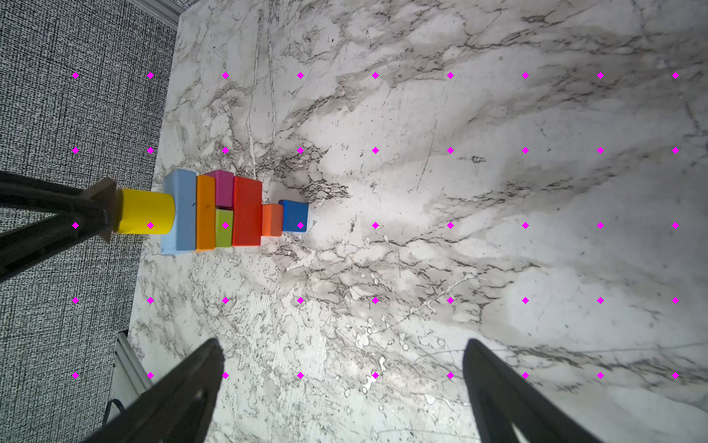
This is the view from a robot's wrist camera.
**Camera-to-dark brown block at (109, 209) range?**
6.2 in.

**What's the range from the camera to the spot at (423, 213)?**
7.8 in.

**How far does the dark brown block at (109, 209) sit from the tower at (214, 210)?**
2.6 in.

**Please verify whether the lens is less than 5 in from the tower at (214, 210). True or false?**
False.

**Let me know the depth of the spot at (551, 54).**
6.3 in.

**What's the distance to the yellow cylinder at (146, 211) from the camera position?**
6.8 in.

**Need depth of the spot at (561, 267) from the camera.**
5.8 in.

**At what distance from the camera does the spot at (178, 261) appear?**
17.5 in.

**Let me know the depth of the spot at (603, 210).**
5.5 in.

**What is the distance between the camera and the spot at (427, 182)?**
7.8 in.

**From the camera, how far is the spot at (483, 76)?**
7.1 in.

